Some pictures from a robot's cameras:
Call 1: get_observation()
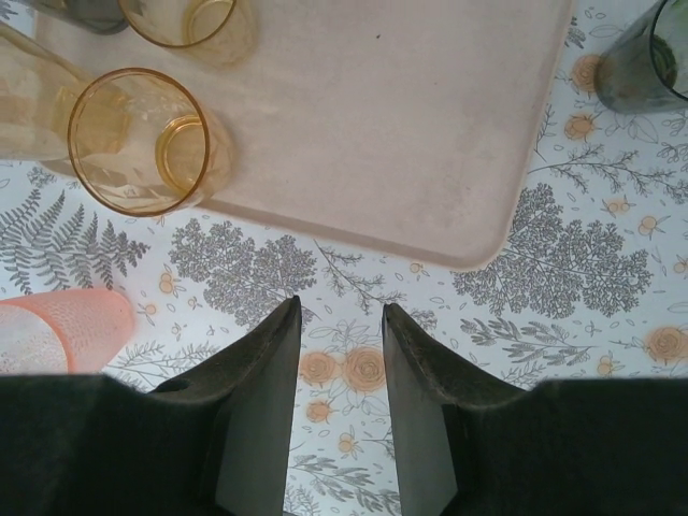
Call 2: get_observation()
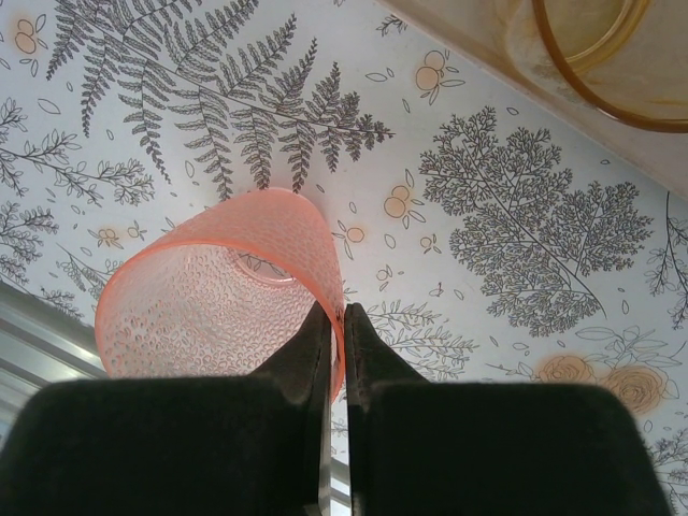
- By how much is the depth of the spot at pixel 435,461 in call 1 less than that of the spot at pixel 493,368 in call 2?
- 0.183m
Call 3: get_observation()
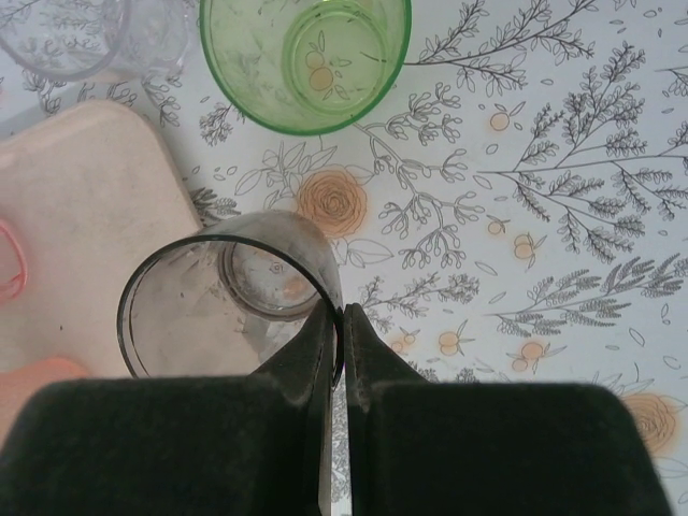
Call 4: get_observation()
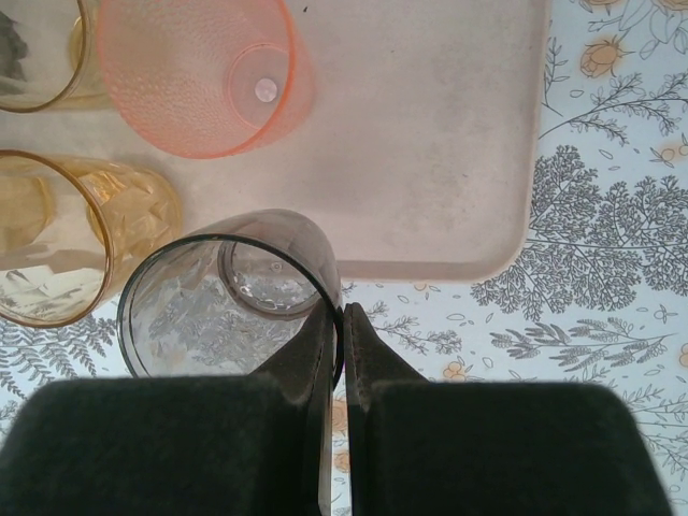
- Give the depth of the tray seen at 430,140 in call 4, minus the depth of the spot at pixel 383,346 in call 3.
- 0.146m
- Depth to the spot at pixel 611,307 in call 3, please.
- approximately 0.230m
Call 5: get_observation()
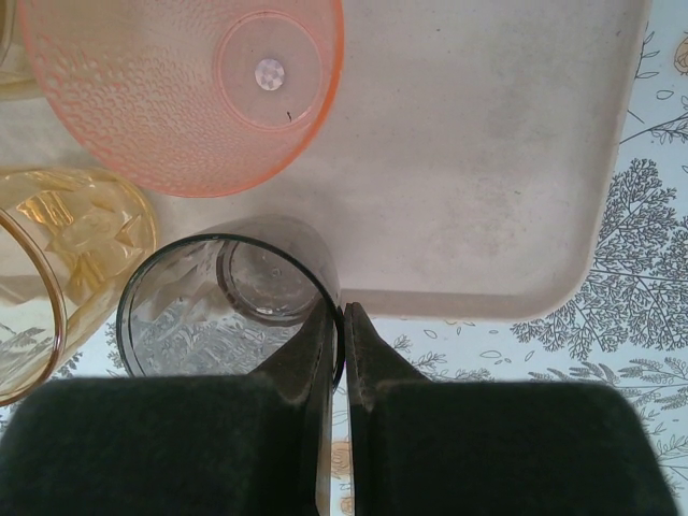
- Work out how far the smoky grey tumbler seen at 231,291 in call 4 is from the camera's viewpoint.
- approximately 0.194m
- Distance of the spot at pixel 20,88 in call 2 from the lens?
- approximately 0.195m
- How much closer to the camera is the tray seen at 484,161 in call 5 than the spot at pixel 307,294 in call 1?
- 0.146m
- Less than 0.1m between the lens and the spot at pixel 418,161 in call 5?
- no
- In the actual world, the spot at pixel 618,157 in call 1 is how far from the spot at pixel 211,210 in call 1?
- approximately 0.317m
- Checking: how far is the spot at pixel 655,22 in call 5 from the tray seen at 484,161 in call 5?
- approximately 0.089m
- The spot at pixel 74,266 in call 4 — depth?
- approximately 0.284m
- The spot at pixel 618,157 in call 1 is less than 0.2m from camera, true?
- no
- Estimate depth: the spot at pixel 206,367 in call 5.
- approximately 0.158m
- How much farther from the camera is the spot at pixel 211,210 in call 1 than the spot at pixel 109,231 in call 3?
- 0.080m
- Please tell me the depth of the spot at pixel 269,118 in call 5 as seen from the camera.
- approximately 0.196m
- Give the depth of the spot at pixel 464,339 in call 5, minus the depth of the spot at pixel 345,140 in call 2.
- 0.034m
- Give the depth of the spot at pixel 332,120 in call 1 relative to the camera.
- approximately 0.320m
